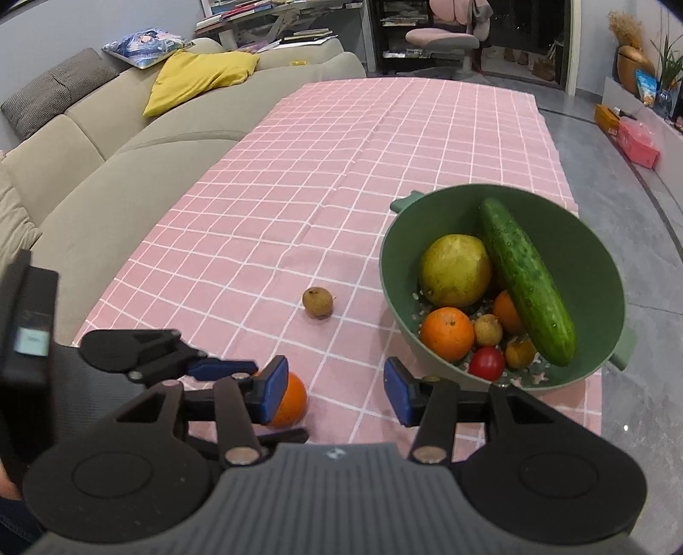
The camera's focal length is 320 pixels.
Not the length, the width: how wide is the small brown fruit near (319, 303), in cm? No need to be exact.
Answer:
3 centimeters.
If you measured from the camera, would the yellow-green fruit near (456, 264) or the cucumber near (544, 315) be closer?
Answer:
The cucumber.
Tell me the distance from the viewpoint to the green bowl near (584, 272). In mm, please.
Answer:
219 millimeters.
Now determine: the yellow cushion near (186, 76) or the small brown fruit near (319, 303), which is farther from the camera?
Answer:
The yellow cushion.
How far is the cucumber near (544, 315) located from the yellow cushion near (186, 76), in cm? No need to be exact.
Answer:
142 centimeters.
